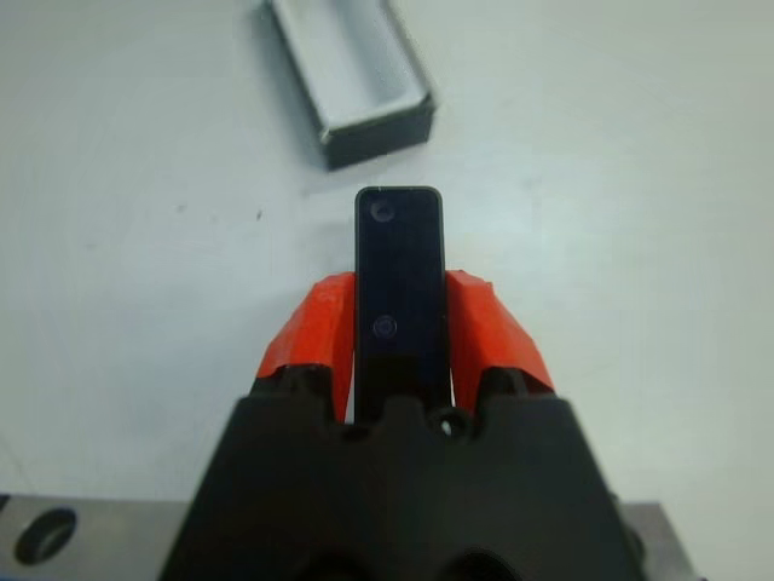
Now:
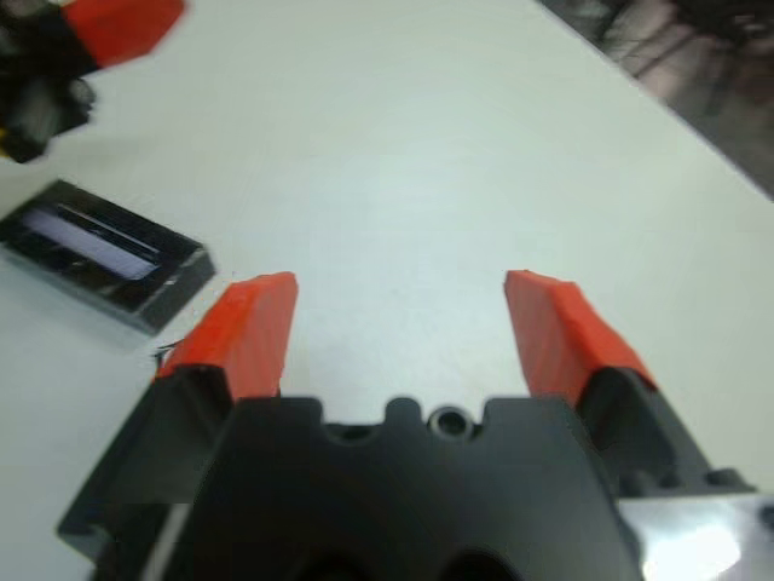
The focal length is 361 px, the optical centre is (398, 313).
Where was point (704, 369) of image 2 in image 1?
out of view
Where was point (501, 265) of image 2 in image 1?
out of view
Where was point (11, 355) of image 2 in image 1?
[104, 0]
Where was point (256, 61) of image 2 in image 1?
out of view
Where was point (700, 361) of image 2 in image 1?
out of view
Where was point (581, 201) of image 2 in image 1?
out of view
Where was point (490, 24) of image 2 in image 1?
out of view
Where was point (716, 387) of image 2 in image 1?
out of view
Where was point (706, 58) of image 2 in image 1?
out of view
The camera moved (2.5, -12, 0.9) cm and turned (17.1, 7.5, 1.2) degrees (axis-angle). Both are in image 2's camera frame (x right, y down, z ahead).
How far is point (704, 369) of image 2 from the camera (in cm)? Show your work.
Same point in image 1: out of view, so can't triangulate
Estimated depth ≈ 24.1 cm
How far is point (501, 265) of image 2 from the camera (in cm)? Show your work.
Same point in image 1: out of view, so can't triangulate
Estimated depth ≈ 26.3 cm
